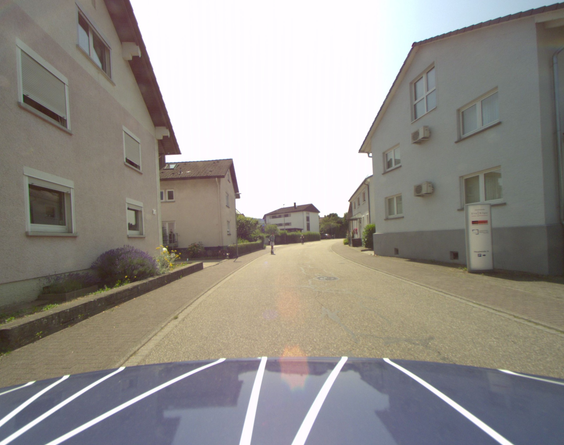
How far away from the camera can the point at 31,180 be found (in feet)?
15.4

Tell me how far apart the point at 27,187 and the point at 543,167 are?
43.9 ft

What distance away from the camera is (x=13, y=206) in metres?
4.29

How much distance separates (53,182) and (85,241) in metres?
1.70

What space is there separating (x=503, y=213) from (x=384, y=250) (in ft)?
21.6

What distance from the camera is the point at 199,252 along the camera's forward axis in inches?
666

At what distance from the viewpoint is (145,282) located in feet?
22.3

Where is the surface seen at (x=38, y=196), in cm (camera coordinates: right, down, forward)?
(-565, -60, 511)

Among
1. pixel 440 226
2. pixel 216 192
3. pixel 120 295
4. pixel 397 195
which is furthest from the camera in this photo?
pixel 216 192

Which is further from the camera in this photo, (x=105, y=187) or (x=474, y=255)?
(x=474, y=255)

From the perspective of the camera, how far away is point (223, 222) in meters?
20.3

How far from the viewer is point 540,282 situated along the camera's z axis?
750 cm

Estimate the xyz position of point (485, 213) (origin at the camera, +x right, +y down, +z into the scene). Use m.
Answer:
(6.64, -0.26, 8.41)

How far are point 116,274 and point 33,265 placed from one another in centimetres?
172

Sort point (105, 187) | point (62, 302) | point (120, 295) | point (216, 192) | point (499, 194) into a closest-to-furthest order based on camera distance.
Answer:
1. point (62, 302)
2. point (120, 295)
3. point (105, 187)
4. point (499, 194)
5. point (216, 192)

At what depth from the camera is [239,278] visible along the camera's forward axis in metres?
9.41

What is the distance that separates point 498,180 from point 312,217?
69.0m

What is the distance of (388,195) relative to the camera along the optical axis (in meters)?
14.6

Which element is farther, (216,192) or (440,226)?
(216,192)

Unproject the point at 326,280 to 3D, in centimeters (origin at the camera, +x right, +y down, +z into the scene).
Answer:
(165, 226, 919)

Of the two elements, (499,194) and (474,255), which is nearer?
(474,255)

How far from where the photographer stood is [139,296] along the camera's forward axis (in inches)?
230

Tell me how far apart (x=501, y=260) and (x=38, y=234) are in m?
13.4
